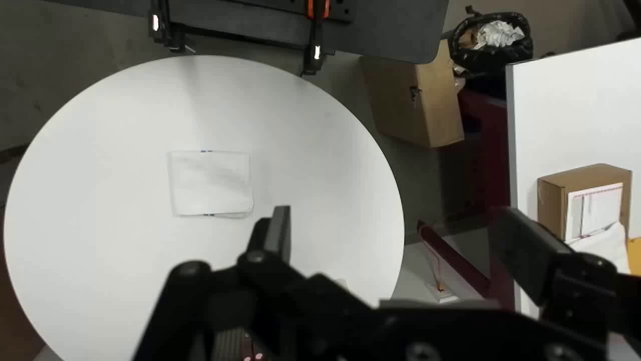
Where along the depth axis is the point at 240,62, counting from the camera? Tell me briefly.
About 0.751 m from the camera.
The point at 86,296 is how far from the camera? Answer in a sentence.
The point at 86,296 sits about 0.841 m away.
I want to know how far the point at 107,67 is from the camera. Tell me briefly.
Depth: 1.421 m.
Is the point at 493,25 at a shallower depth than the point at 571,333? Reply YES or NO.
NO
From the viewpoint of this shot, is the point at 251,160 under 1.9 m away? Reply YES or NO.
YES
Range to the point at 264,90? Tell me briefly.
0.769 m, roughly.
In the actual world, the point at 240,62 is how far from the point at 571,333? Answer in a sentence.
It comes to 0.760 m.
